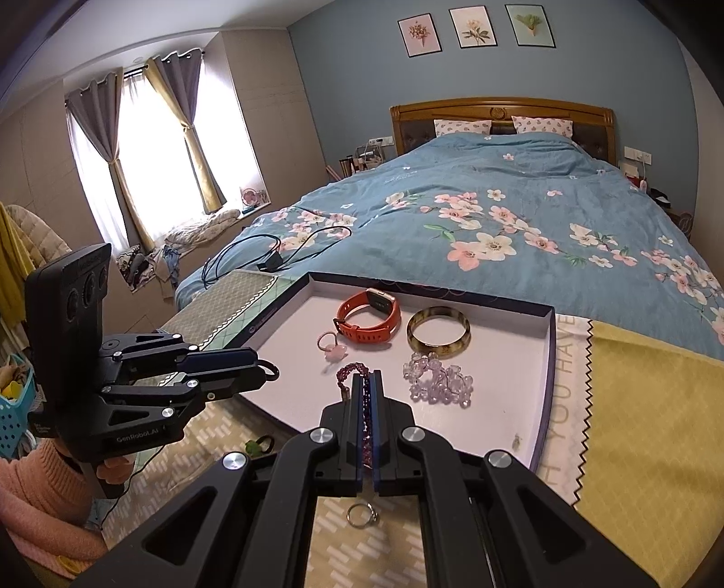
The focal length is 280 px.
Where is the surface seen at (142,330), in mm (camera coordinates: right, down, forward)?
(-1648, 128, 1593)

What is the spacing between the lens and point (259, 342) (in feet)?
1.020

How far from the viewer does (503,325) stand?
0.817 ft

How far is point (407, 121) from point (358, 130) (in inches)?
23.16

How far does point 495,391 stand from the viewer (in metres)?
0.202

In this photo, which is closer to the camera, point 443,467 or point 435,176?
point 443,467

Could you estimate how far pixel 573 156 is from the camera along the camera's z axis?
1.054m

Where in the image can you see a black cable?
[271,254]

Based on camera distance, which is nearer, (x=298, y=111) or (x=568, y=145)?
(x=568, y=145)

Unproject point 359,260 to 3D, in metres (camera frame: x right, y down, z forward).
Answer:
(-0.008, -0.106, 0.552)

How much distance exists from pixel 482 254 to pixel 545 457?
0.403 metres

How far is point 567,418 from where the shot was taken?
160mm

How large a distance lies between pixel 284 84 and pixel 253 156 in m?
0.898

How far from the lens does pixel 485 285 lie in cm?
42.6

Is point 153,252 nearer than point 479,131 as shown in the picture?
No

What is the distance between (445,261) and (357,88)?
8.099ft

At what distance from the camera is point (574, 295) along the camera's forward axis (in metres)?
0.351

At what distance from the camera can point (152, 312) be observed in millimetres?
1647
